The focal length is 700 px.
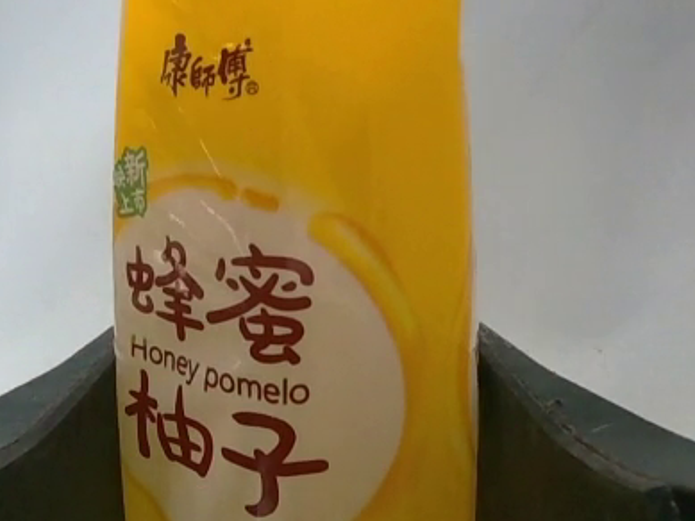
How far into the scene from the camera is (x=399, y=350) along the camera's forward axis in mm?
93

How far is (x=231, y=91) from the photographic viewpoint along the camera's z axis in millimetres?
86

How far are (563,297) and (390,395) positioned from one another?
0.18 meters

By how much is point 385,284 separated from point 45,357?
32.4 cm

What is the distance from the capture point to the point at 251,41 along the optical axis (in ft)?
0.28

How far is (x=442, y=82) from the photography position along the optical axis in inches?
3.71

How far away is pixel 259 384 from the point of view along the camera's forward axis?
90 millimetres

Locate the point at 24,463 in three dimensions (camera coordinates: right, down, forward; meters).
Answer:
(-0.036, 0.023, 0.077)

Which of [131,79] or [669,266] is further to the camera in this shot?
[669,266]

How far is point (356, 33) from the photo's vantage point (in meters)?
0.09

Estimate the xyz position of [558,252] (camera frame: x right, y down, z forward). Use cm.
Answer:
(7.7, -0.3, 26.1)

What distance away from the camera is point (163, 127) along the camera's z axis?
9.0 centimetres

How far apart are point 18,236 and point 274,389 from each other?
325mm

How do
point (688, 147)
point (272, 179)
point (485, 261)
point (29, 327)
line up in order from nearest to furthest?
point (272, 179) < point (688, 147) < point (485, 261) < point (29, 327)

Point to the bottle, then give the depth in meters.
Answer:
(292, 172), 0.087 meters

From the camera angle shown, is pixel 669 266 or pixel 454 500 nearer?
pixel 454 500

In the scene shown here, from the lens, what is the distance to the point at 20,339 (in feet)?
1.22

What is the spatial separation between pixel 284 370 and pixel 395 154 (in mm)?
31
